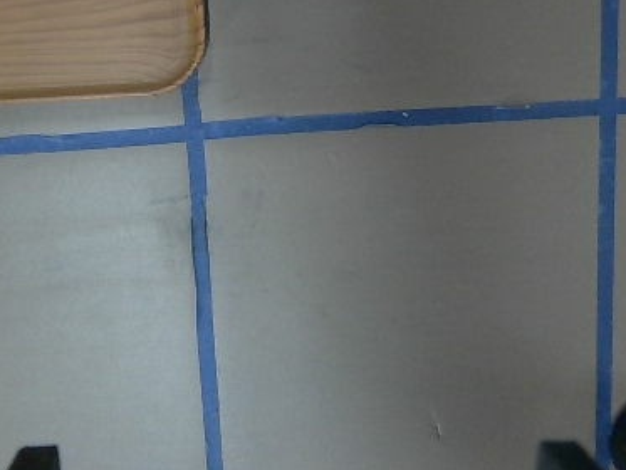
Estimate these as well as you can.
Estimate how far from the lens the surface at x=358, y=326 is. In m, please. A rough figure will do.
0.48m.
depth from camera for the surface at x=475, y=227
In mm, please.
473mm.
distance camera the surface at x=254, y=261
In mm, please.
464mm.
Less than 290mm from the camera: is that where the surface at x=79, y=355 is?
No.
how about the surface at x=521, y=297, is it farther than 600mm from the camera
No.
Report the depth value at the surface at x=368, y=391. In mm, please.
489mm.
